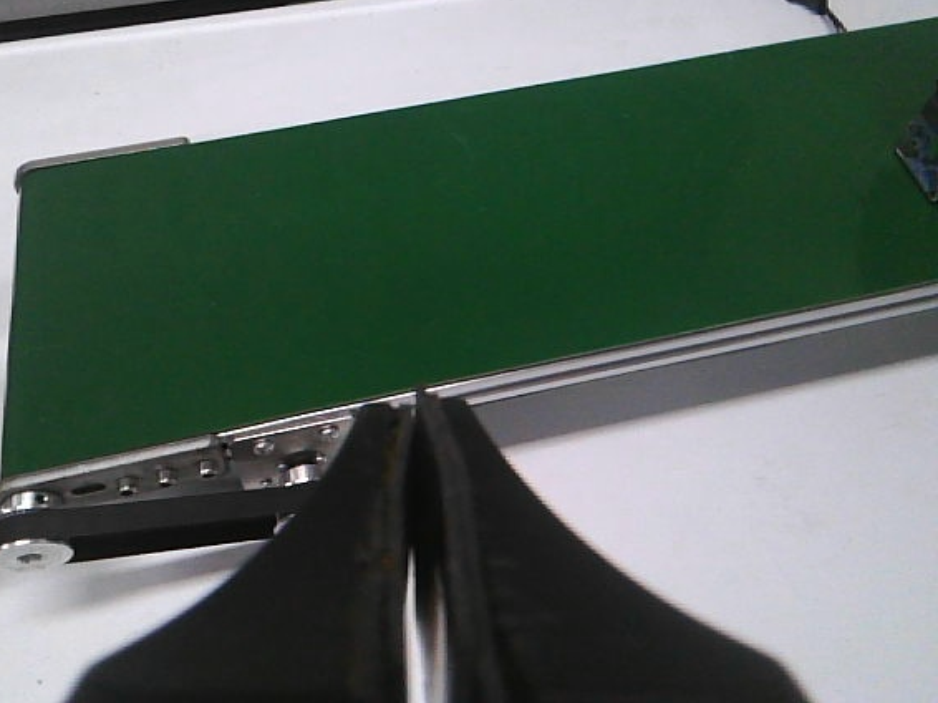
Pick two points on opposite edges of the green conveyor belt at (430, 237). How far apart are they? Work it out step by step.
True size ≈ 39.5 cm
Edge pixels: (11, 325), (897, 140)
Size in pixels = √((897 - 11)² + (325 - 140)²) = 905 px
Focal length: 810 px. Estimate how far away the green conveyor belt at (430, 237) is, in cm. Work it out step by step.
Depth = focal length · true size / size in pixels = 810 · 39.5 / 905 = 35.4 cm
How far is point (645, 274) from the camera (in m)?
0.336
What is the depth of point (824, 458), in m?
0.363
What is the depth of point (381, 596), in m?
0.071
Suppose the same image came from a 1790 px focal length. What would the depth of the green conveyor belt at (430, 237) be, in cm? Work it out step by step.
Depth = focal length · true size / size in pixels = 1790 · 39.5 / 905 = 78.1 cm
